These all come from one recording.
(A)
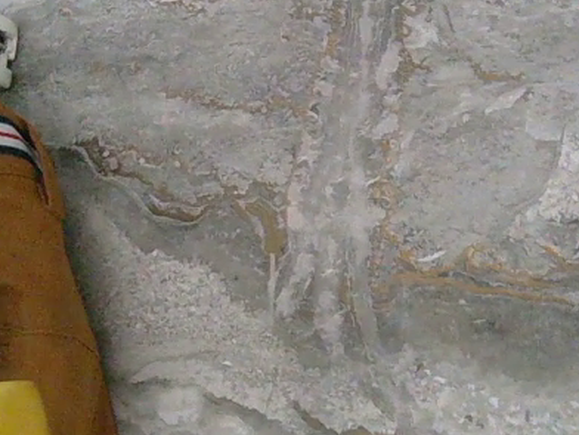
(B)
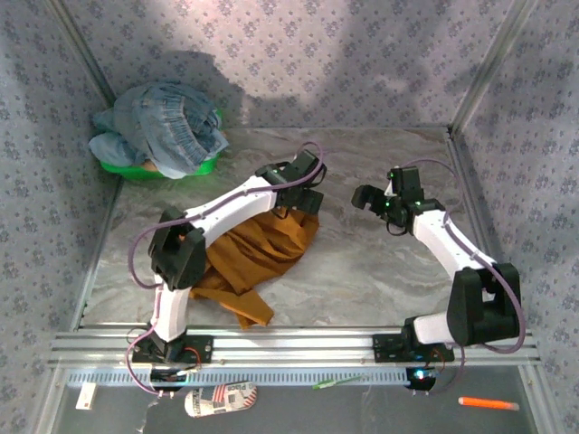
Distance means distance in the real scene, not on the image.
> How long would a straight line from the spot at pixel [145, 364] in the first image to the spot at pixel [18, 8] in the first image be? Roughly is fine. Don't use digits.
two hundred millimetres
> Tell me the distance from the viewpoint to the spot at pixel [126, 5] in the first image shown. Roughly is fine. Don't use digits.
two hundred seventy-one millimetres
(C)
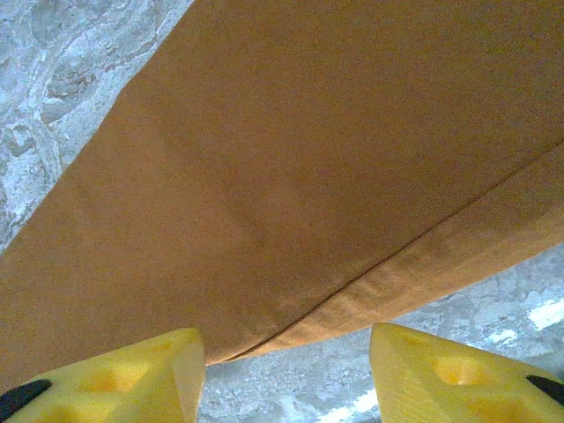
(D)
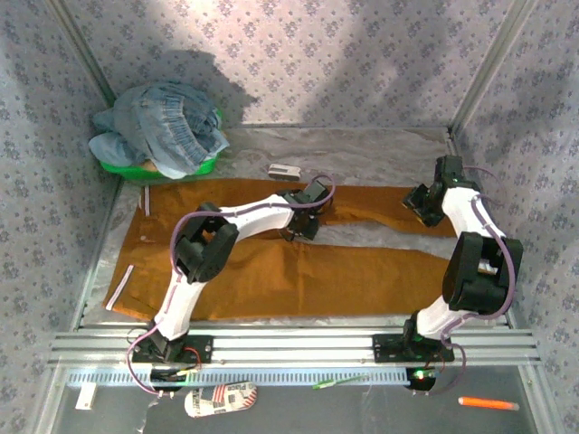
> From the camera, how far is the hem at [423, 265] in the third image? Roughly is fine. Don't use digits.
one hundred thirty-seven millimetres
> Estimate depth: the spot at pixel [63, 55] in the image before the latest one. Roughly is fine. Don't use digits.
two hundred millimetres
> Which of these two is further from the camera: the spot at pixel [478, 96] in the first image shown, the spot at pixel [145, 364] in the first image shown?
the spot at pixel [145, 364] in the first image shown
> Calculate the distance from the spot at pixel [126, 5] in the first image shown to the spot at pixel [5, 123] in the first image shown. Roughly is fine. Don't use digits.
seventy-seven millimetres
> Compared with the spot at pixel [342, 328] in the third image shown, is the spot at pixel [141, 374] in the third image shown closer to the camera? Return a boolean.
true
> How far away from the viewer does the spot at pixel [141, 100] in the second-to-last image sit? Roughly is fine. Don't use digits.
one hundred seventy-six millimetres
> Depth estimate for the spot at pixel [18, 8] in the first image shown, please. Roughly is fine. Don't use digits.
three hundred eight millimetres
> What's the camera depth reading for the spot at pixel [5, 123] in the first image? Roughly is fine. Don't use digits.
two hundred fifty-four millimetres
